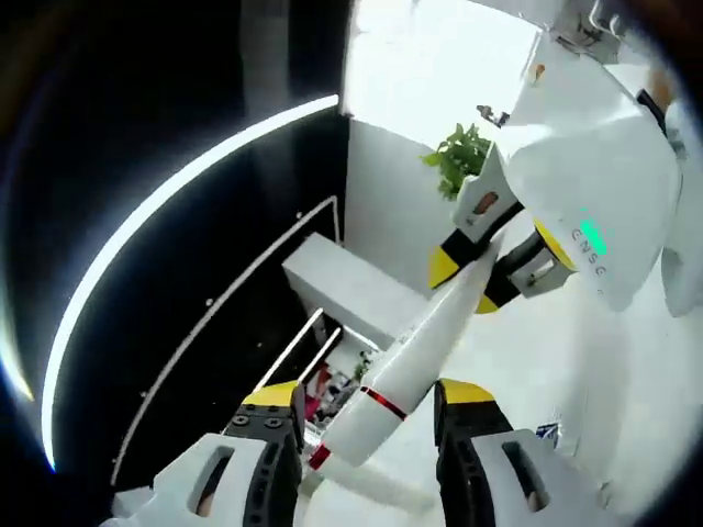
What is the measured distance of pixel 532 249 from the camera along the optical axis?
0.343 feet

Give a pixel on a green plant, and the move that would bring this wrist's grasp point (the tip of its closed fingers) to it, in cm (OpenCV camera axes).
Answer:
(461,159), offset (37.7, -49.7, 62.0)

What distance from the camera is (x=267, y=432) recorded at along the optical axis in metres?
0.07

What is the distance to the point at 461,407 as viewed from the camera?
7.6 cm

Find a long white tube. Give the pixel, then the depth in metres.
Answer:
[406, 362], 0.097 metres

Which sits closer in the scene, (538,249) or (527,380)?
(538,249)

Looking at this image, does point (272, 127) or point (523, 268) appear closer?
point (523, 268)

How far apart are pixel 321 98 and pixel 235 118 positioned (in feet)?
2.88

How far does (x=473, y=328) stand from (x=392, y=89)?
2.50m

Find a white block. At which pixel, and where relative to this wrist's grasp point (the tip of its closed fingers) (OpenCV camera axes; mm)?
[352, 286], offset (-147, 66, 3124)

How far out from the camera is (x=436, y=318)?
111 mm

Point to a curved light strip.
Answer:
(159,200)

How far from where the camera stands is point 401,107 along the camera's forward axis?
1.94 metres

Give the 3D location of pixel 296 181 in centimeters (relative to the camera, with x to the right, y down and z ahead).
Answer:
(-83.3, -119.8, 265.5)

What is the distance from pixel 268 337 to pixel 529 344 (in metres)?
4.20

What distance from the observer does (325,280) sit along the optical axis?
3246mm

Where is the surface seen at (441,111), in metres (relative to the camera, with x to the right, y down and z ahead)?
(0.761, -1.617, 1.752)

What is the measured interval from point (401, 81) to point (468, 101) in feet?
2.32

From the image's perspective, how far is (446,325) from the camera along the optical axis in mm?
110

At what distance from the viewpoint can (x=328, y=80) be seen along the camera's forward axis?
6.390 ft

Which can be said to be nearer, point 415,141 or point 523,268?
point 523,268
